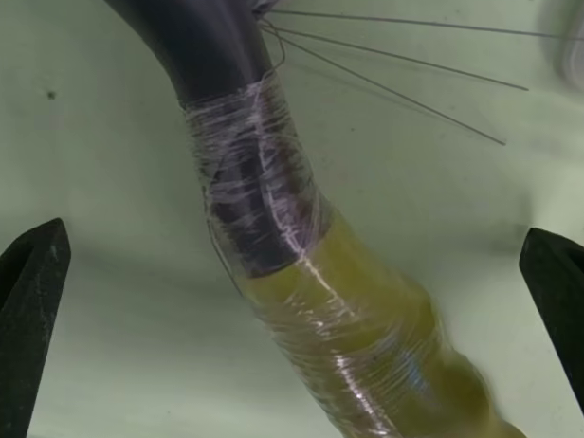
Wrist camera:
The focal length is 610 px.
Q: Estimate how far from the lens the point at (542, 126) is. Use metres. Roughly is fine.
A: 0.13
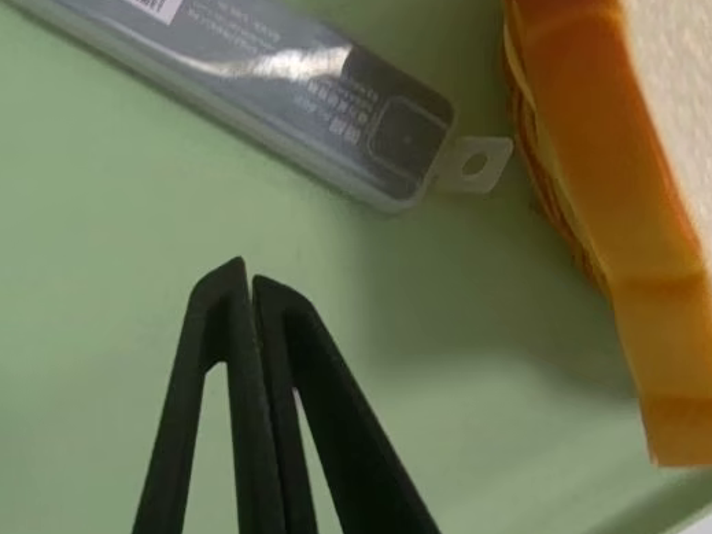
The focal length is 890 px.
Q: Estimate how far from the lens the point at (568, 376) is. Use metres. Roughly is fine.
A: 0.28
